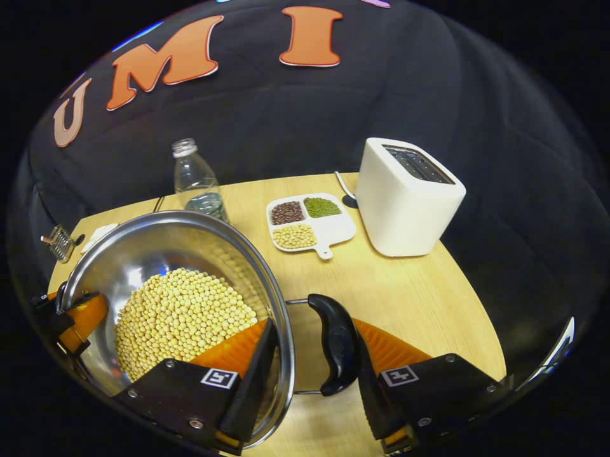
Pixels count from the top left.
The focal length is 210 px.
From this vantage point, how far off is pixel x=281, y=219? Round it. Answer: 35 centimeters, roughly.
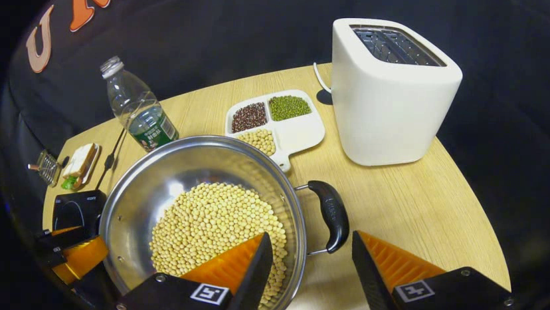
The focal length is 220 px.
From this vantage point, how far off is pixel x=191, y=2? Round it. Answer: 31 centimeters, roughly.
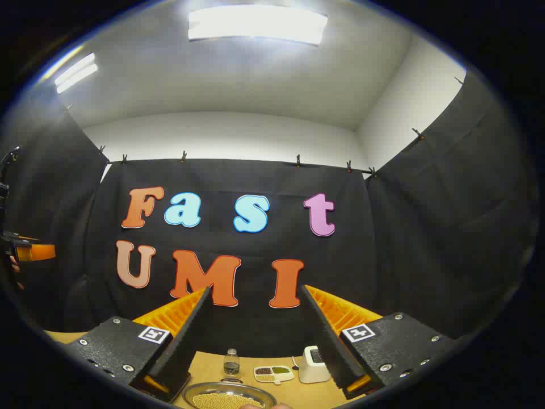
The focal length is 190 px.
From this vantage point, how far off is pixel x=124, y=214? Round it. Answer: 68 centimeters, roughly.
